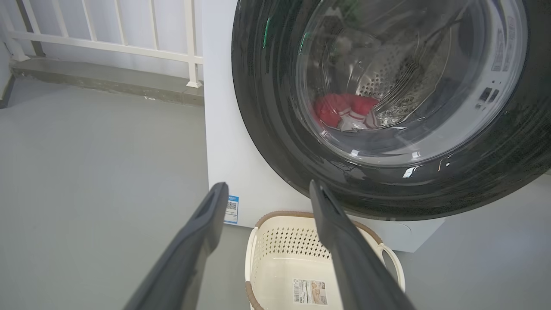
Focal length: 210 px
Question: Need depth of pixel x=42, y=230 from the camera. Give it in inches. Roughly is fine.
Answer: 19 in.

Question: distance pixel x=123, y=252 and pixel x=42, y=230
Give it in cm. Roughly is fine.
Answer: 22 cm.

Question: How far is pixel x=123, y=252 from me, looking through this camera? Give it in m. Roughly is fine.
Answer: 0.48 m.

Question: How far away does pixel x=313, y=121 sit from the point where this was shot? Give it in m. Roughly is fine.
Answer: 0.39 m.

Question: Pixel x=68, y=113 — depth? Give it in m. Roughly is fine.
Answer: 0.89 m.

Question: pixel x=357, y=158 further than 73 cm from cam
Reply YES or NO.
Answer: NO.

